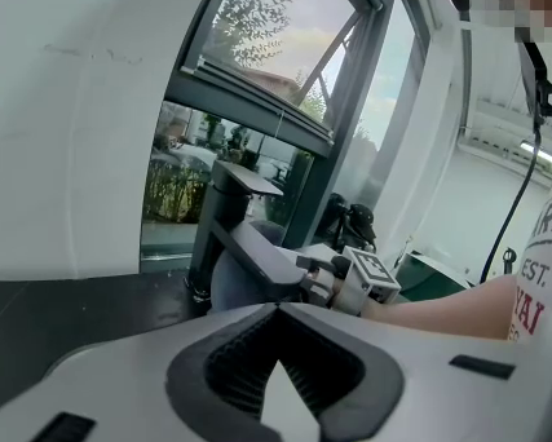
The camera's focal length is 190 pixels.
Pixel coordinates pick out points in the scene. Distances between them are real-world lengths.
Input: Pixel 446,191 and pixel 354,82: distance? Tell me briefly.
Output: roughly 3.652 meters
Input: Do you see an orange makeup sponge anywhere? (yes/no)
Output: No
